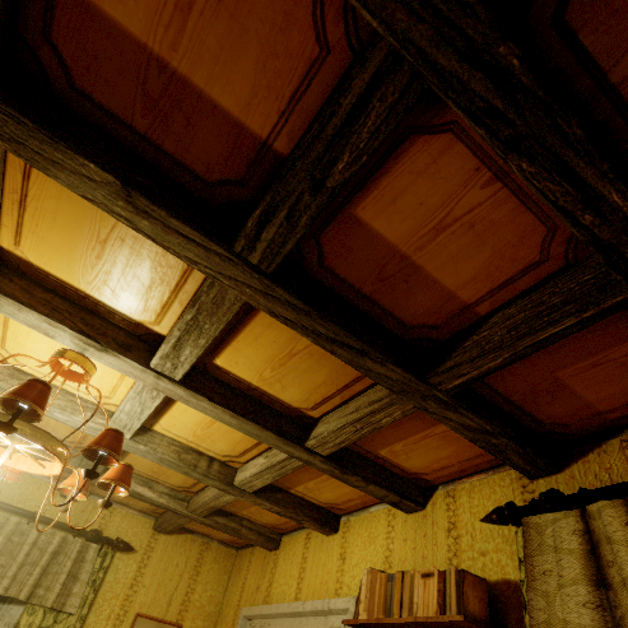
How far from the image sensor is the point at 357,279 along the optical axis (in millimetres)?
1426

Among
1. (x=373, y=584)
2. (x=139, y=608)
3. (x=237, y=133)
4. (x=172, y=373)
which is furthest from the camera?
(x=139, y=608)

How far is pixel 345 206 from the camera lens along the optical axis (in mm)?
1252

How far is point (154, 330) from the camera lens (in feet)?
6.02

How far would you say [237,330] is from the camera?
1.73 metres

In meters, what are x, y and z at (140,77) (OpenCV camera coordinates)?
(-0.44, -0.60, 1.12)

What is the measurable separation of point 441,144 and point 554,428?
1404mm

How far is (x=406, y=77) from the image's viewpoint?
90 cm

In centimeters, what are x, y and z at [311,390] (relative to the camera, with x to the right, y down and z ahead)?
(-1, 37, 192)

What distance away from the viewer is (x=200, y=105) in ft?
3.74

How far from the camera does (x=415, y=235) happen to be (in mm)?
1267

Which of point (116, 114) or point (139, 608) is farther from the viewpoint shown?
point (139, 608)

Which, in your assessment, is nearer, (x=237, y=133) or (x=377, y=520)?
(x=237, y=133)

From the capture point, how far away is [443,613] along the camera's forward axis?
5.27 ft

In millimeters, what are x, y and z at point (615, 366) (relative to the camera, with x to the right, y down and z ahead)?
(1120, 197, 1460)

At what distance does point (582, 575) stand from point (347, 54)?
1746 mm

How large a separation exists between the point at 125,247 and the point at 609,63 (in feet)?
4.90

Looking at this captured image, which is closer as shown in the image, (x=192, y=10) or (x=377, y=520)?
(x=192, y=10)

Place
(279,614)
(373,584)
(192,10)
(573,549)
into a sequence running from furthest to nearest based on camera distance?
(279,614) → (373,584) → (573,549) → (192,10)

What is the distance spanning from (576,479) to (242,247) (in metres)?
1.72

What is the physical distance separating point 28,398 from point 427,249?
1470 millimetres

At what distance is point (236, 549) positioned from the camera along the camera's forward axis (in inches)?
159

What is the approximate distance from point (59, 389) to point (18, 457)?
1.19 ft
